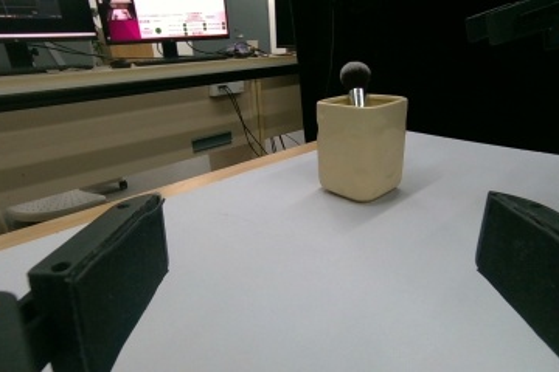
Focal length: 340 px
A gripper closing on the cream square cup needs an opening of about 98 mm.
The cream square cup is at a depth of 349 mm.
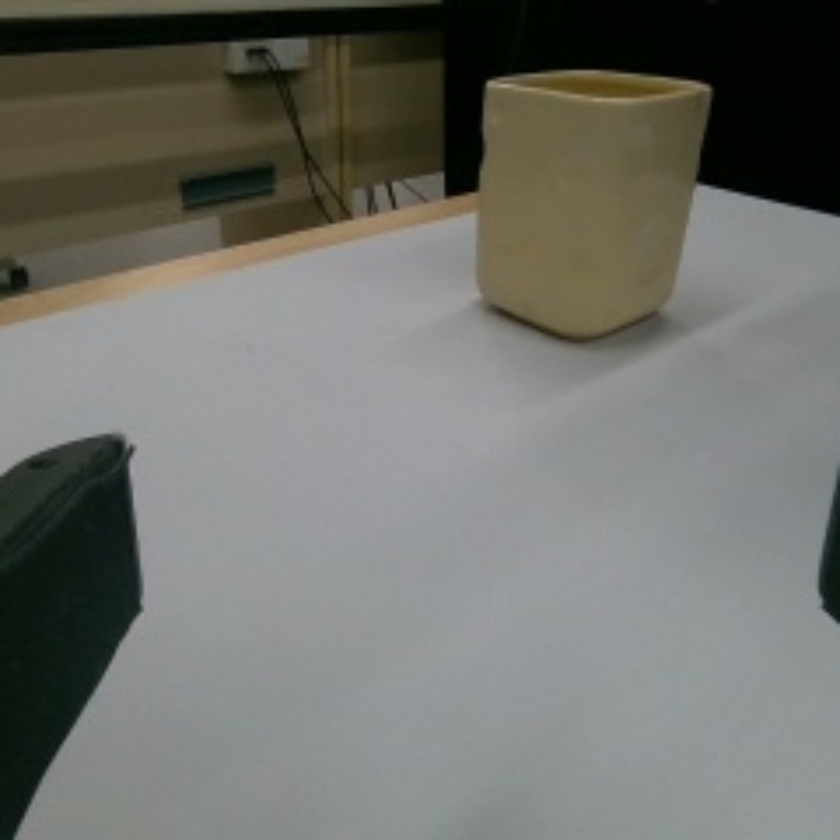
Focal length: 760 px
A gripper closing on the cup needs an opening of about 97 mm.
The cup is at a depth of 310 mm.
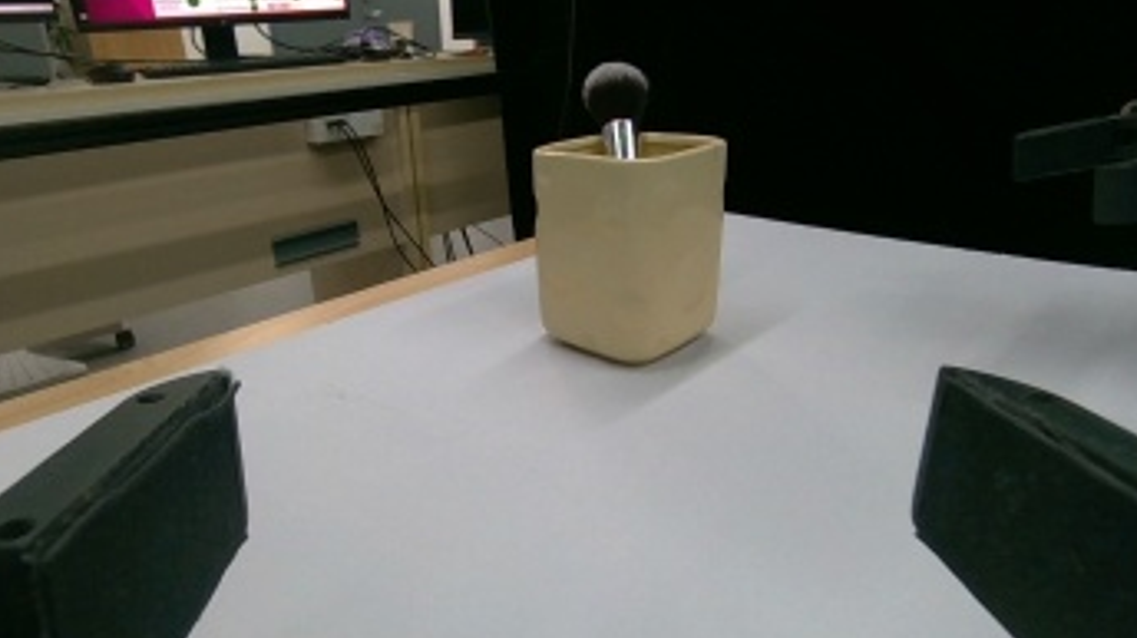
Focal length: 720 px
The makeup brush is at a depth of 400 mm.
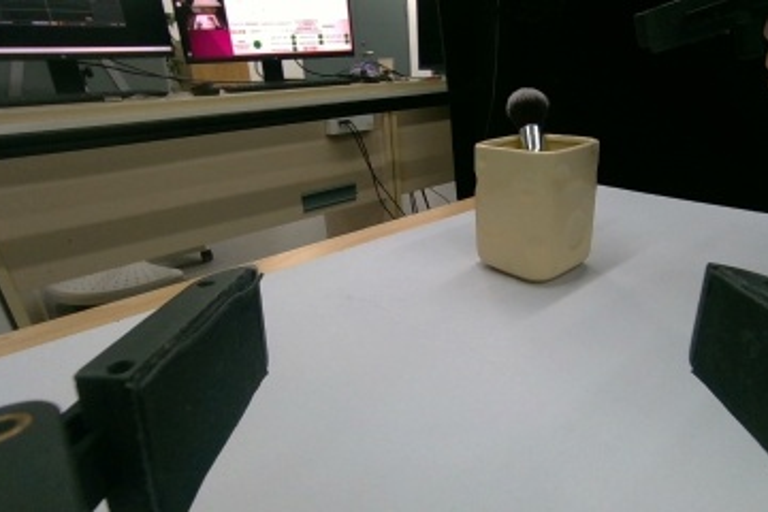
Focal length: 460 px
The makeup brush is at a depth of 405 mm.
